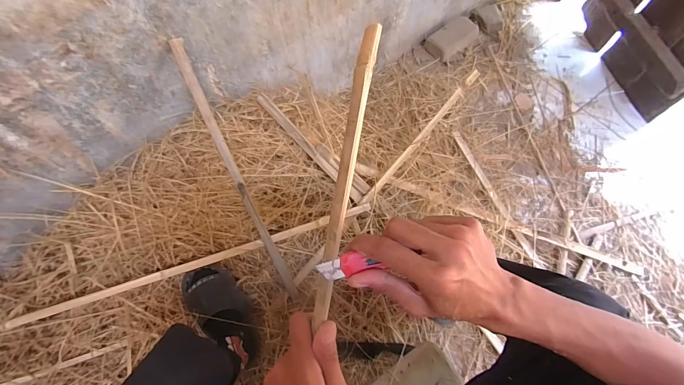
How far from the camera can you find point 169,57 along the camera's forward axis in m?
0.74

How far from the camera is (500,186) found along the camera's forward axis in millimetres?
1041

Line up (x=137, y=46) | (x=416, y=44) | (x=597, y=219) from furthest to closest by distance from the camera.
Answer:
(x=416, y=44) > (x=597, y=219) > (x=137, y=46)

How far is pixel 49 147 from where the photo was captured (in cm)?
71.8

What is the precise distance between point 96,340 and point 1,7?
0.72 metres

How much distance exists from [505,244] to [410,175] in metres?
0.34

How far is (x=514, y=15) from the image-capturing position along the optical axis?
137.3 cm

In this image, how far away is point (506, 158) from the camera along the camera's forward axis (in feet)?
3.61

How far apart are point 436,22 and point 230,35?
847 mm

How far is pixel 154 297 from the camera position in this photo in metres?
0.82

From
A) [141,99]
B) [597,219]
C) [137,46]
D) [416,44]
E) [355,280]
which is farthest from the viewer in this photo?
[416,44]

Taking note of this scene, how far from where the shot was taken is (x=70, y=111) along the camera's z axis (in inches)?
27.05

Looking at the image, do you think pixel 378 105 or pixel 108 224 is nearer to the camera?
pixel 108 224

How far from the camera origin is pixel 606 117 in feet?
3.81

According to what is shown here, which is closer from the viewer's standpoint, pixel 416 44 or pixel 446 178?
pixel 446 178

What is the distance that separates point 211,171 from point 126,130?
21.6 cm

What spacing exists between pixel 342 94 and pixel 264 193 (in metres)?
0.54

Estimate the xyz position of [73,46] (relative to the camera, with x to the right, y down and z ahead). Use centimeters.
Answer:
(-50.1, -27.1, 60.7)

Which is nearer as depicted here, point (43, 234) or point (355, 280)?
point (355, 280)

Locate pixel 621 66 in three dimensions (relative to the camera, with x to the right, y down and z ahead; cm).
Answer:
(101.8, -45.8, 118.5)

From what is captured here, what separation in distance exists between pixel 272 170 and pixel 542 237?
0.80 m

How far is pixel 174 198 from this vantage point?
0.82 m

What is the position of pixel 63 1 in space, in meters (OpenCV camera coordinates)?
(-0.471, -0.323, 0.551)
